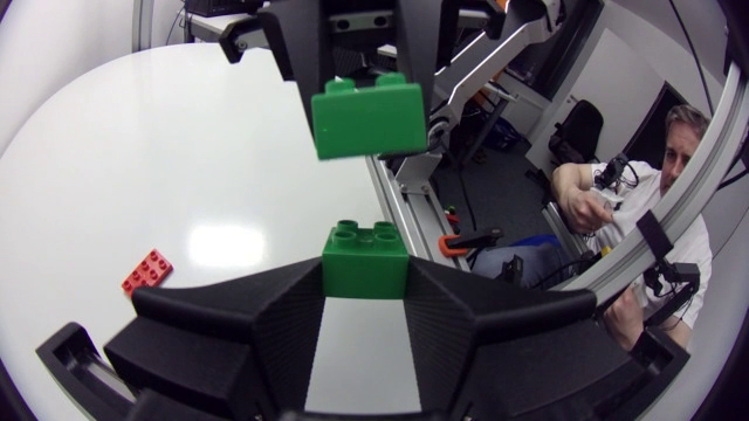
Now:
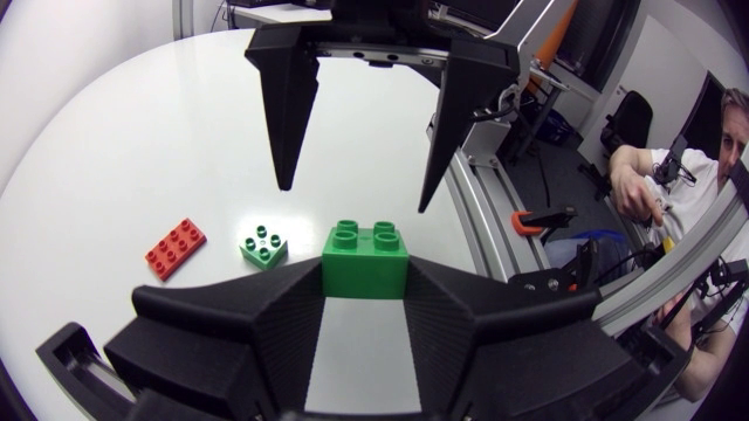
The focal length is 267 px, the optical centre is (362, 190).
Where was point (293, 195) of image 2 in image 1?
[244, 225]
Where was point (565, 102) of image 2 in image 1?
[513, 112]
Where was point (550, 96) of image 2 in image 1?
[497, 107]
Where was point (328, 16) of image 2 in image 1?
hidden
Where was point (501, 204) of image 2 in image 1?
[429, 228]
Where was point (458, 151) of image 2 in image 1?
[392, 179]
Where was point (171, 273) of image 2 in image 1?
hidden
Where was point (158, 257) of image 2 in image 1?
[133, 286]
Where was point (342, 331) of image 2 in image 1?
hidden
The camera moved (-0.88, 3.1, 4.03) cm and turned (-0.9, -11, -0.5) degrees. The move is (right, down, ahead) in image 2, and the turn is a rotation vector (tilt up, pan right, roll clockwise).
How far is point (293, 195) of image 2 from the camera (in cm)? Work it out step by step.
Same point in image 1: (244, 225)
Lens distortion: too large to triangulate
Estimated depth ≈ 28.1 cm
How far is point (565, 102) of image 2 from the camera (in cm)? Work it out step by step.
Same point in image 1: (513, 112)
Lens distortion: too large to triangulate
Estimated depth ≈ 217.4 cm
